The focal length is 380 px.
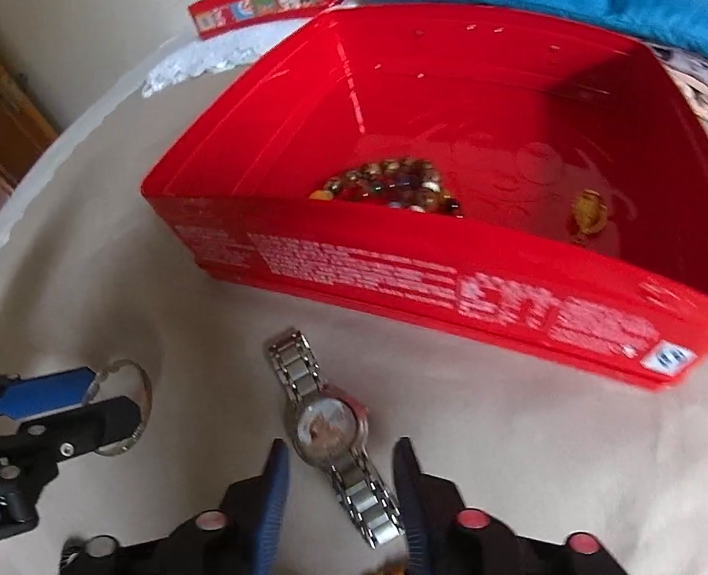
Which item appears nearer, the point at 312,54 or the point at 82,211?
the point at 312,54

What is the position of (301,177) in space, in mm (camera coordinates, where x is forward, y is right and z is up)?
(229, -32, 69)

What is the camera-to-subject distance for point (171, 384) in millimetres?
169

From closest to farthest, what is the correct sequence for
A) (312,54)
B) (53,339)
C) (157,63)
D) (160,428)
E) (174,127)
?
(160,428)
(53,339)
(312,54)
(174,127)
(157,63)

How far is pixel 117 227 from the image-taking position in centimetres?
25.8

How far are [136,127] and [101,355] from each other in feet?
1.031

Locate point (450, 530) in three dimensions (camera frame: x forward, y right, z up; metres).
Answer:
(0.067, 0.022, -0.051)

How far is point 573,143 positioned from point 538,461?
7.88 inches

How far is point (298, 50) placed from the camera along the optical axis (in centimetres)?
23.4

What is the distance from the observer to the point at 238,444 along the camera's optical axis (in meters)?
0.146

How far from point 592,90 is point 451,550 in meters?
0.311

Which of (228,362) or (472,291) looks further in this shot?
(228,362)

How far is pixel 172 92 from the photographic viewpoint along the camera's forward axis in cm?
40.4

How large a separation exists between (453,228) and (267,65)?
0.188 metres

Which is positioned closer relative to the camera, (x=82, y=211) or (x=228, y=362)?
(x=228, y=362)

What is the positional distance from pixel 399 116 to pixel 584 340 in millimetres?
200

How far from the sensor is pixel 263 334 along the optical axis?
0.566ft

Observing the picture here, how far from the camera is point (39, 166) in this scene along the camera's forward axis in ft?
1.532

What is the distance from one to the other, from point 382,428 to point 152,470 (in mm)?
112

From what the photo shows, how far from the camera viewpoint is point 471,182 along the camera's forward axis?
20.2 centimetres

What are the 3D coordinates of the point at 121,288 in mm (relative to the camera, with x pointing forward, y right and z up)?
(217, -152, 5)

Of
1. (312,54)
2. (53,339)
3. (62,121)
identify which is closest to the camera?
(53,339)

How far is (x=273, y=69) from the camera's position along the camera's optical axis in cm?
21.8
